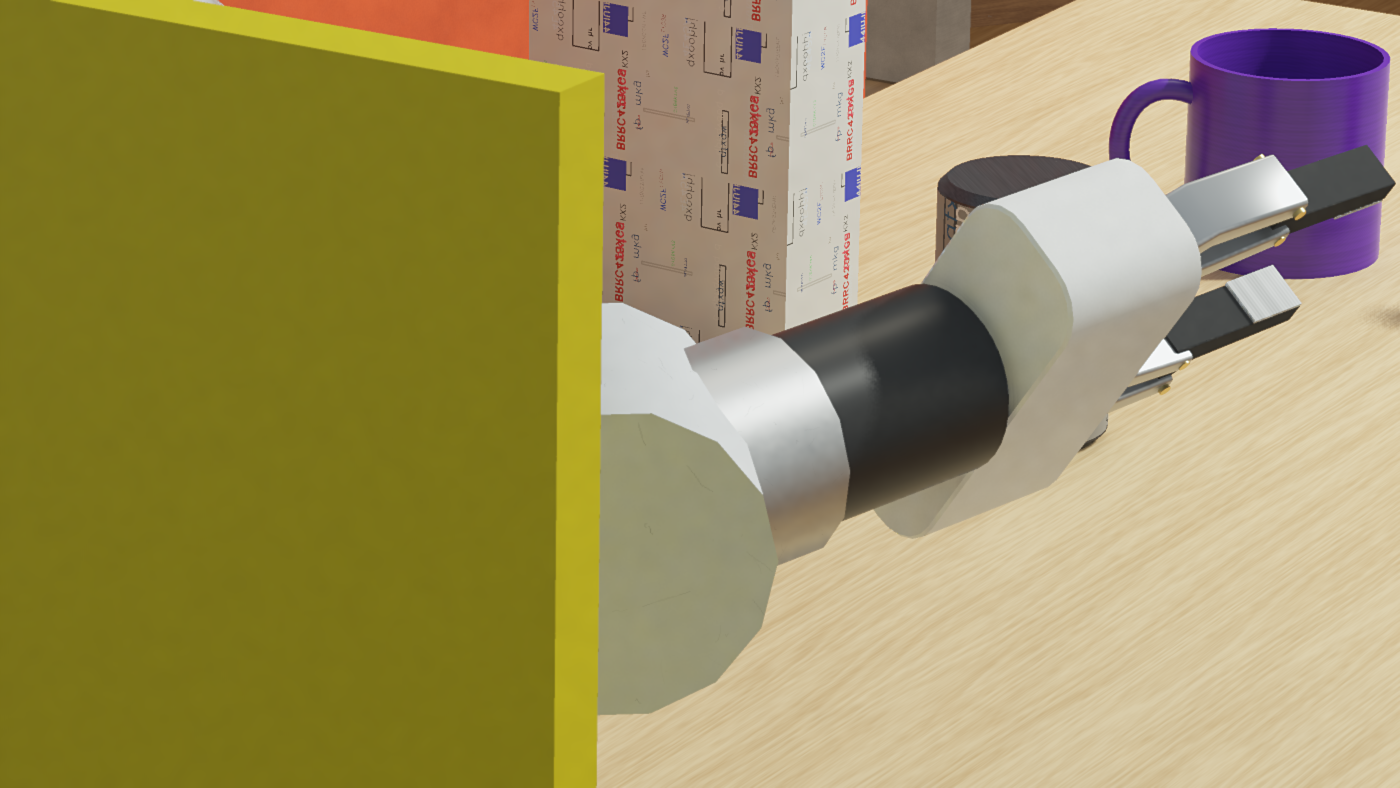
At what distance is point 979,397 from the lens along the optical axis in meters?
1.745

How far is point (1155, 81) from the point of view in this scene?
2488 mm

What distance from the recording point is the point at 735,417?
1.681m

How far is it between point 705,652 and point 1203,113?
882 millimetres

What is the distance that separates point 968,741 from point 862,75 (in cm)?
47.4

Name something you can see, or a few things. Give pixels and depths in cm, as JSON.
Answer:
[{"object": "mug", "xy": [1283, 117], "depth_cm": 245.4}]

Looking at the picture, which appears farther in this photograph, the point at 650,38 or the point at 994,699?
the point at 650,38

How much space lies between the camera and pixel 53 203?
137.1 centimetres

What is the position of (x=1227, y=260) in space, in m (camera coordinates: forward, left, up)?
(1.808, -0.175, 0.044)

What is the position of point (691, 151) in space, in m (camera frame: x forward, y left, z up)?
(2.341, 0.004, 0.104)

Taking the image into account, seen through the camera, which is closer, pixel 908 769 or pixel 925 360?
pixel 925 360

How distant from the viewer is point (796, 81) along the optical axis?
230.5 cm

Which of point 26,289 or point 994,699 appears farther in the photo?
point 994,699

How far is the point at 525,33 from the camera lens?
2792 millimetres

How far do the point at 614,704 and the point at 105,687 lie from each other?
0.279 metres

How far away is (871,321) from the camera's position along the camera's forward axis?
1.740m

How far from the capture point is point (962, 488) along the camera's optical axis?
70.49 inches

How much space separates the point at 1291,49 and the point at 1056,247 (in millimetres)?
828
